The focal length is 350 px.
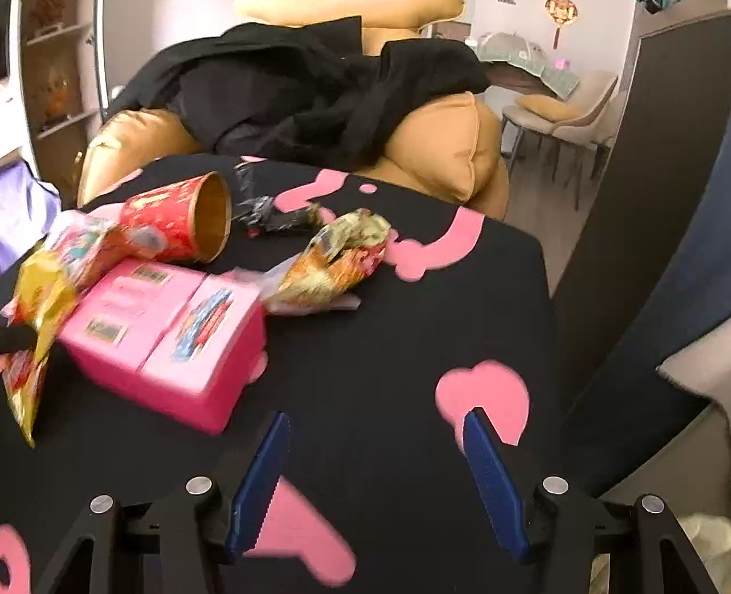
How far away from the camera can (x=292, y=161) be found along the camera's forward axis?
44.2 centimetres

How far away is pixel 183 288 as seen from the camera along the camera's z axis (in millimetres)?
183

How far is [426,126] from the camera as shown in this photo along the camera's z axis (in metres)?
0.434

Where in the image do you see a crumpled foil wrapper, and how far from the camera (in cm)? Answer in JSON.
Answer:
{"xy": [341, 258], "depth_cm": 25.3}

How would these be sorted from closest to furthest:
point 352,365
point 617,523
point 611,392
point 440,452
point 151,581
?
point 617,523 → point 151,581 → point 440,452 → point 352,365 → point 611,392

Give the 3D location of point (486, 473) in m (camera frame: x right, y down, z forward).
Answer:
(0.034, 0.049, 0.087)

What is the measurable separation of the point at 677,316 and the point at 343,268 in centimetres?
35.0

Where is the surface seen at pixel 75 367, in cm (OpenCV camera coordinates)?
(-20.1, 4.3, 18.1)

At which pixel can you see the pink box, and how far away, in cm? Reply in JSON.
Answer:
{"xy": [169, 343], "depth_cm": 15.4}

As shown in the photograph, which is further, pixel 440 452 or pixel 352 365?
pixel 352 365

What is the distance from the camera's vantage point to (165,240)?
8.17 inches

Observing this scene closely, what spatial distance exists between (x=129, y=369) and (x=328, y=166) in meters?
0.419

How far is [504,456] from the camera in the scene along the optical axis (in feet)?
0.274

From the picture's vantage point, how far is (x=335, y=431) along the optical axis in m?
0.183

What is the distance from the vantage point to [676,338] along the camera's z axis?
0.918ft

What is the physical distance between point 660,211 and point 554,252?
4.188 feet

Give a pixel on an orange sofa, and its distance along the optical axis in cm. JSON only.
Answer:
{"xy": [444, 143], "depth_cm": 41.7}

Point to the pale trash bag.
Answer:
(719, 573)

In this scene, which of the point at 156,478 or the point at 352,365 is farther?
the point at 352,365

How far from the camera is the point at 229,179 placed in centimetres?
38.5

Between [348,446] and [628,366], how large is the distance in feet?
1.175
